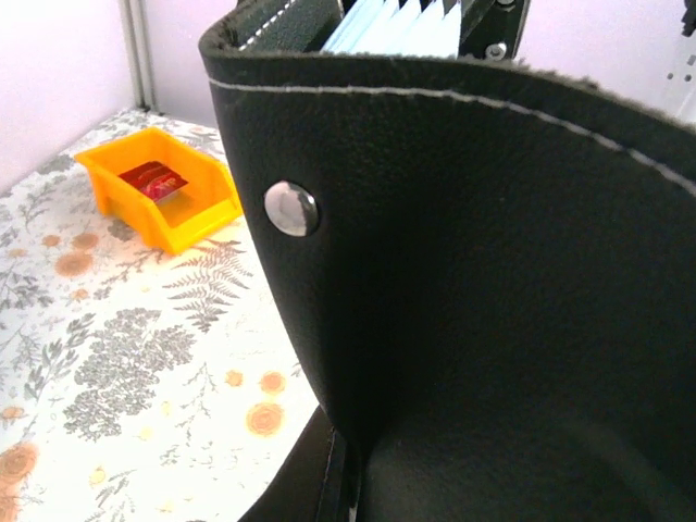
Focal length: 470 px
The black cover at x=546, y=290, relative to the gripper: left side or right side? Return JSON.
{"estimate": "right"}
